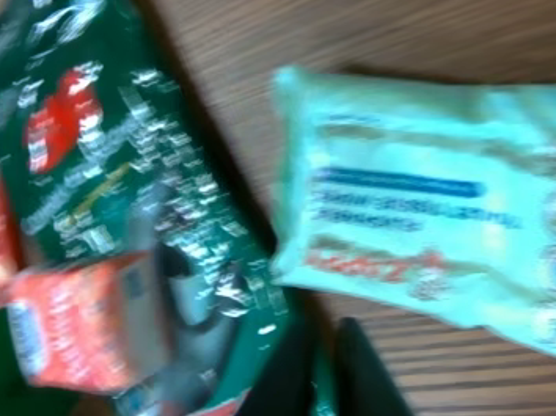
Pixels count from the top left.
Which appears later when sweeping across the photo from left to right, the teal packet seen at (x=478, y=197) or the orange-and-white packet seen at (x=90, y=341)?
the teal packet
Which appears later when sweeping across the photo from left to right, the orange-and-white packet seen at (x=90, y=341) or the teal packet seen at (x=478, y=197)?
the teal packet
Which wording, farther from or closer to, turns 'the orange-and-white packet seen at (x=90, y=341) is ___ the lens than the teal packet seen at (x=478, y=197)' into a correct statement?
farther from
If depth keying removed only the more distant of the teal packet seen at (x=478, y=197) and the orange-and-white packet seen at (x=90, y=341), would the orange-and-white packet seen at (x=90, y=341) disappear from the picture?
yes
